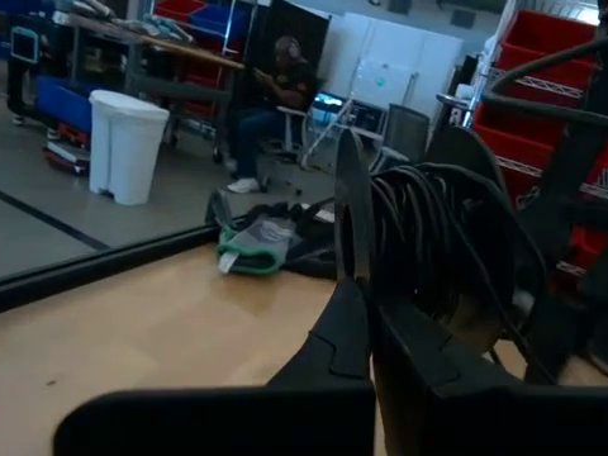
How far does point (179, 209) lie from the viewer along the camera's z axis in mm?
2818

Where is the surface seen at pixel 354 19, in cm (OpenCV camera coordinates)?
(56.0, -230.7, 450.9)

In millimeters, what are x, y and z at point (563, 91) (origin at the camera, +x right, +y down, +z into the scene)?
(996, -524, 1496)

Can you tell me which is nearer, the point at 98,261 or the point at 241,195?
the point at 98,261

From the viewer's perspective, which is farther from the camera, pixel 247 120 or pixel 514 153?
pixel 247 120

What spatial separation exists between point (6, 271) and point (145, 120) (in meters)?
1.15

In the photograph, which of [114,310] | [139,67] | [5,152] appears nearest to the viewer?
[114,310]

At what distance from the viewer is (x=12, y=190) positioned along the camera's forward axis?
248.3 cm

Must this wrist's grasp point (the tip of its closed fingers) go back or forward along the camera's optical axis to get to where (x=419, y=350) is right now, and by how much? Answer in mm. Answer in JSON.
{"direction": "back", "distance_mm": 40}

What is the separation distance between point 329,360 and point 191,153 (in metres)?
4.47

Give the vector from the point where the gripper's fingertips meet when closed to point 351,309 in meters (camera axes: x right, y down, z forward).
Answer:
(-0.009, -0.003, -0.023)

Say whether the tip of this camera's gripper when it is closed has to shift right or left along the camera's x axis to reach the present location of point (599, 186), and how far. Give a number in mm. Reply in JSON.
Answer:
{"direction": "right", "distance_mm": 1275}

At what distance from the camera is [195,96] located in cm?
370.6

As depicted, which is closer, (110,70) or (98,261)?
(98,261)

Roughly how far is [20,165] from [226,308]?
10.191 ft

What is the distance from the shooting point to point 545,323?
0.673 ft

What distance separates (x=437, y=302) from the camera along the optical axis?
0.12 meters

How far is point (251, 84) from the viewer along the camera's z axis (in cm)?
381.3

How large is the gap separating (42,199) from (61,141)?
95.3cm

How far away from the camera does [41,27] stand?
3.43 meters

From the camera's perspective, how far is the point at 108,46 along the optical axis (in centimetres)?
358.3

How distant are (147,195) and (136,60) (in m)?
1.29

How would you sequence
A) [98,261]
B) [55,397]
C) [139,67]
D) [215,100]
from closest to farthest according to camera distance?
[55,397] < [98,261] < [139,67] < [215,100]

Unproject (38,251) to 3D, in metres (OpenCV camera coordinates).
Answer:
(-1.198, 0.107, 1.942)

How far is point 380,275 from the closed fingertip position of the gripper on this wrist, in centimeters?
0.8

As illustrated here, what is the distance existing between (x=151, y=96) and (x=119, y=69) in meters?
0.35

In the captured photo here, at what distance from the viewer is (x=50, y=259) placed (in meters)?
1.90
